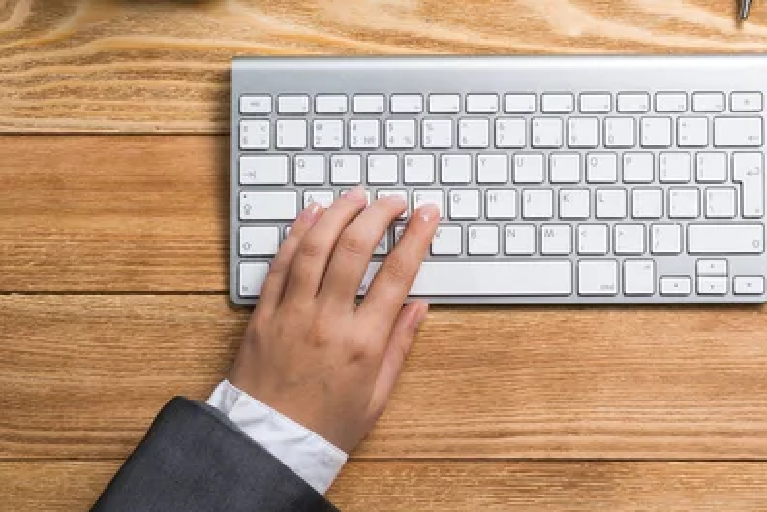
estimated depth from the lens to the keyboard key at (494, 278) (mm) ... 898
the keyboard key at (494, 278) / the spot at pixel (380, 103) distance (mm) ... 108
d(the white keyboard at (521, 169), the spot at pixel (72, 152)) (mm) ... 241
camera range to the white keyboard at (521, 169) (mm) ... 900
